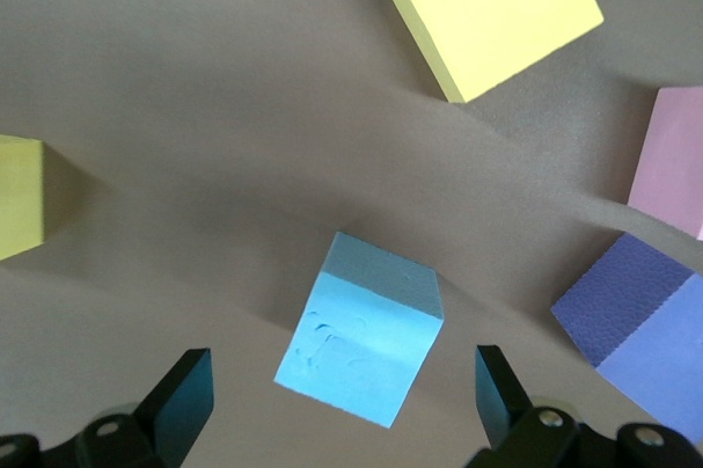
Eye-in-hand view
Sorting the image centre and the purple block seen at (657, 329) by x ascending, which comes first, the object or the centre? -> The centre
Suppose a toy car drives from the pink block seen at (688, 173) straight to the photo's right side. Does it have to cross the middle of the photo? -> No
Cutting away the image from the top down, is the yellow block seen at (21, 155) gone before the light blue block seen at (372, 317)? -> Yes
